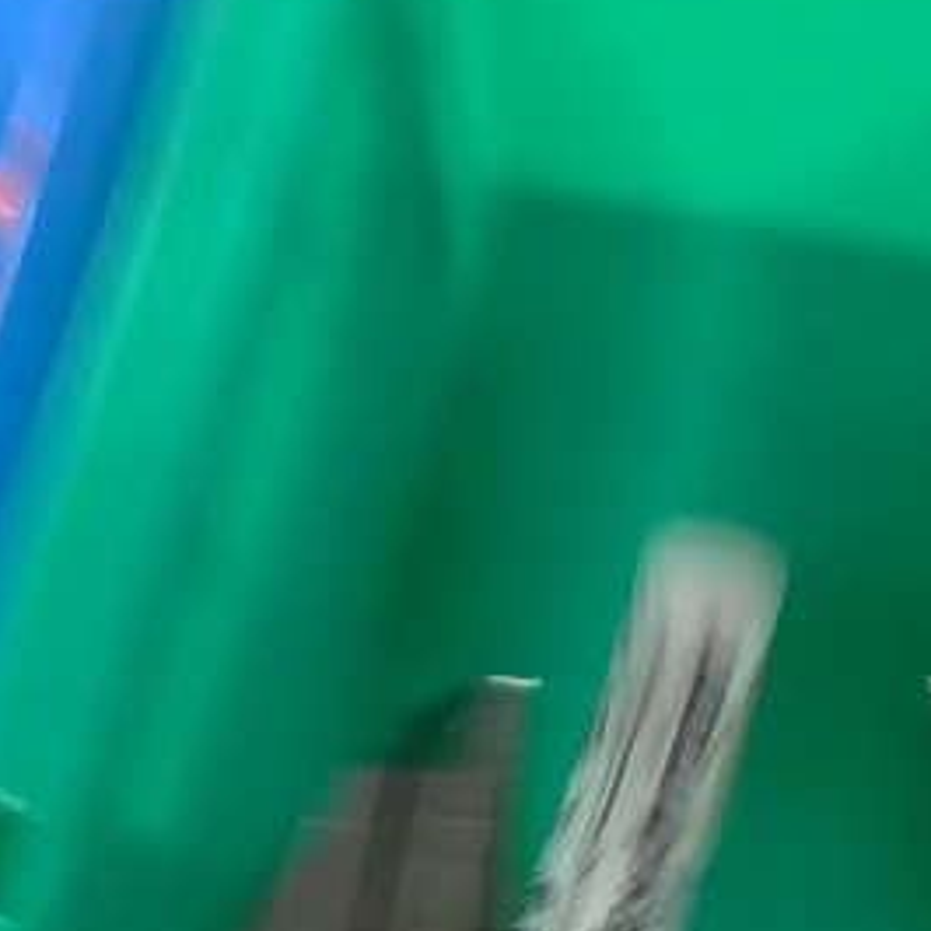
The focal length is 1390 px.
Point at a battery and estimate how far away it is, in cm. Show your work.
Pixel: (645, 796)
Edges: (568, 785), (720, 826)
Span in pixels = sqrt((720 - 568)^2 + (826 - 785)^2) = 157 px
True span ≈ 2.1 cm
Distance from the camera = focal length * true span / span in pixels = 1390 * 2.1 / 157 = 18.6 cm
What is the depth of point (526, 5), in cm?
19.2
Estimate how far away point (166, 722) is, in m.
0.125
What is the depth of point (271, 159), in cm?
13.0
